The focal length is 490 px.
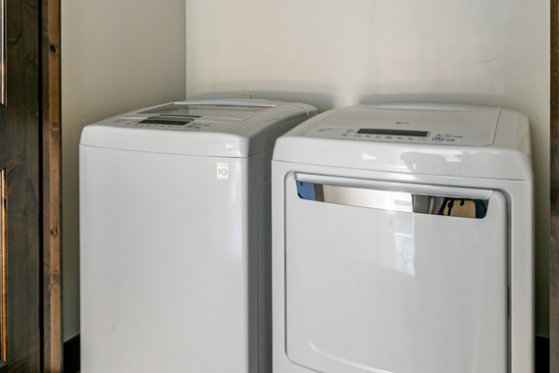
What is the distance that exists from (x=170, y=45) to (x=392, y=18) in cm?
103

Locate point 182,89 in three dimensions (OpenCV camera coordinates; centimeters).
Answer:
(-48, -48, 239)

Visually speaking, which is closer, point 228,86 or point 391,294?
point 391,294

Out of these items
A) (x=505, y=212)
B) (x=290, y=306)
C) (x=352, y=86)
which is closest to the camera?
(x=505, y=212)

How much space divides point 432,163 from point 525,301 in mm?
386

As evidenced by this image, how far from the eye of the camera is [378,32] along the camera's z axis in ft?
6.53

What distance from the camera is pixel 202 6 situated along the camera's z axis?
7.62ft

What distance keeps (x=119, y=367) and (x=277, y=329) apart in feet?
1.98

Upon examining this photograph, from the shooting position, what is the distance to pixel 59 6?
1.61 meters

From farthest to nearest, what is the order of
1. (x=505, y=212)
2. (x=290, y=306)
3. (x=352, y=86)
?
(x=352, y=86) > (x=290, y=306) > (x=505, y=212)

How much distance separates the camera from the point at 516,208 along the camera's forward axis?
1.17m

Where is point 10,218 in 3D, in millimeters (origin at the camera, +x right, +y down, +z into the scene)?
(-849, 98, 1533)

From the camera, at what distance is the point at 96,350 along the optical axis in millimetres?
1739

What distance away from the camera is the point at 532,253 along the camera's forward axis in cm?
118

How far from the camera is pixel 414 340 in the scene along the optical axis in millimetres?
1282

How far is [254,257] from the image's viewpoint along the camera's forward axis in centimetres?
151

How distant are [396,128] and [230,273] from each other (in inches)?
25.3

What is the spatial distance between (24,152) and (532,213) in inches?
58.2

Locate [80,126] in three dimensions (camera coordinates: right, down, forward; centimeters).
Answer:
(-75, -23, 182)

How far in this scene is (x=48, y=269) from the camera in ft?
5.54

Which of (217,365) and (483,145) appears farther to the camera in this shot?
(217,365)

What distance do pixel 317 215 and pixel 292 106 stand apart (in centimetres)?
58
